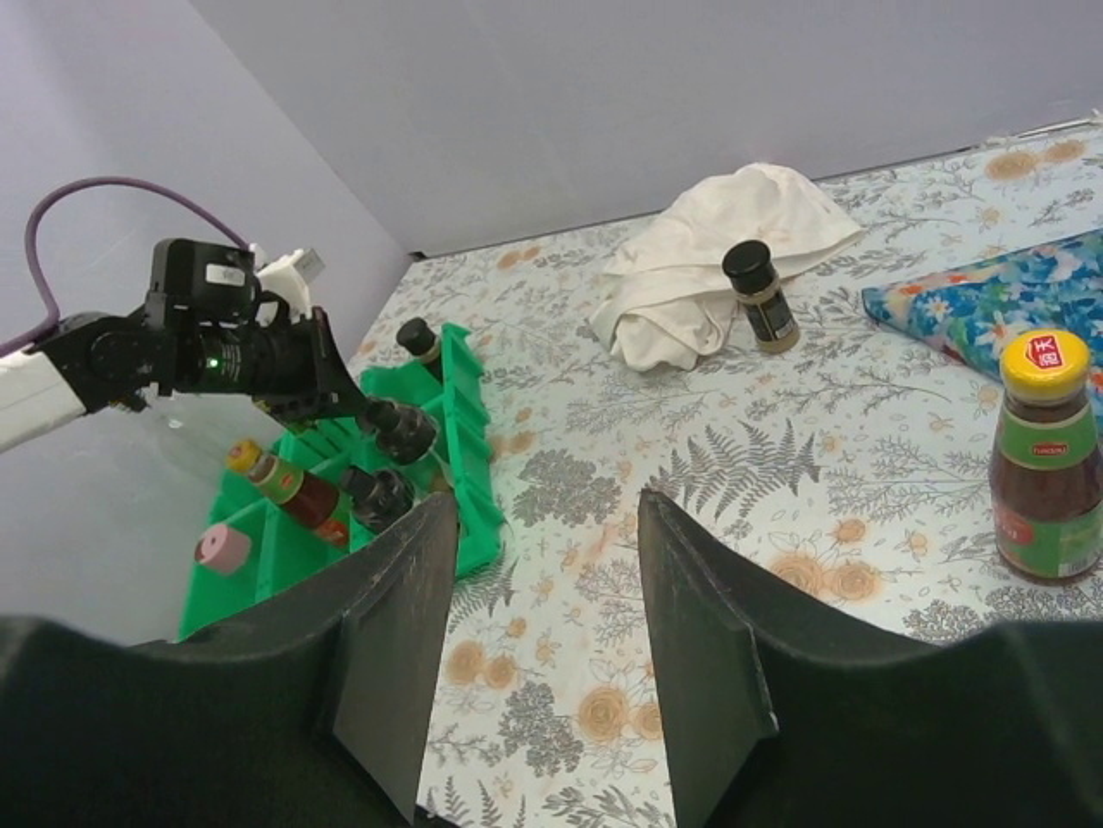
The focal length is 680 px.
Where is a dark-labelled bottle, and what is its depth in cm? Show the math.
Location: (312, 501)
Endpoints: (281, 509), (307, 472)
Size in pixels = sqrt((307 - 281)^2 + (509 - 472)^2) = 45 px
Real size ≈ 4.2 cm
Depth = focal length * real size / size in pixels = 680 * 4.2 / 45 = 63.5 cm
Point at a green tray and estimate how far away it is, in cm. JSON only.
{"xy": [285, 556], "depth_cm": 71.0}
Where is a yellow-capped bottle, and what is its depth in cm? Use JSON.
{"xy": [1046, 470], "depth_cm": 33.0}
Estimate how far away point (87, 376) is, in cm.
47.5
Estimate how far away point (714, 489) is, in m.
0.57
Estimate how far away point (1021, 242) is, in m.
0.56
